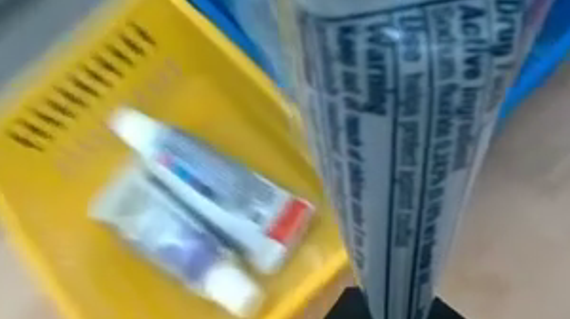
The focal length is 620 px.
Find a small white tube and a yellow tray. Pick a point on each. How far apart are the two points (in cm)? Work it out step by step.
Small white tube: pixel (135, 206), depth ≈ 28.1 cm
Yellow tray: pixel (147, 59), depth ≈ 28.3 cm
Difference across the image ≈ 6.7 cm
Depth difference = 28.3 - 28.1 = 0.2 cm
Straight-line distance = sqrt(difference across the image^2 + depth difference^2) = sqrt(6.7^2 + 0.2^2) = 6.7 cm
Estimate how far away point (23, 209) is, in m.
0.251
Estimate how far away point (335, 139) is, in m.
0.067
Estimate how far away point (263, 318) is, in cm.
25.9
